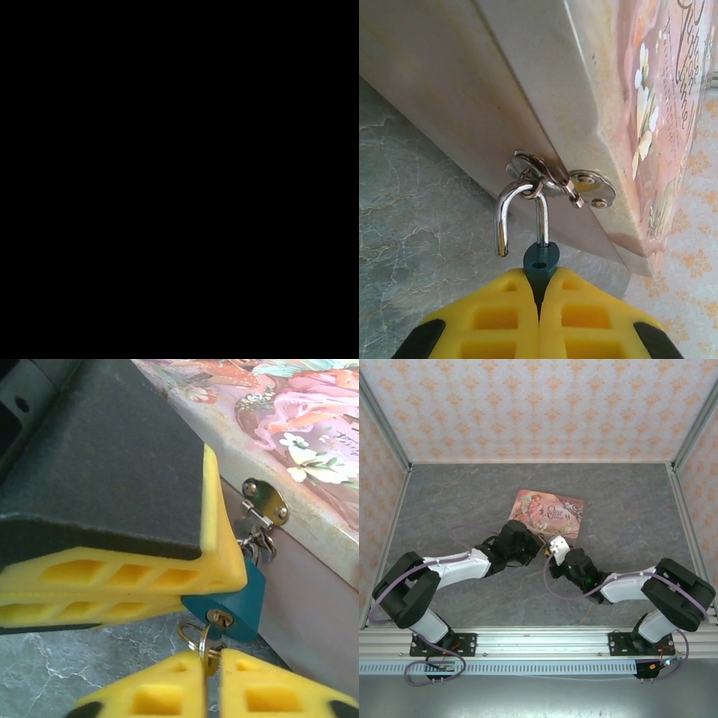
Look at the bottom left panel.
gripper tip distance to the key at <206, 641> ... 0.8 centimetres
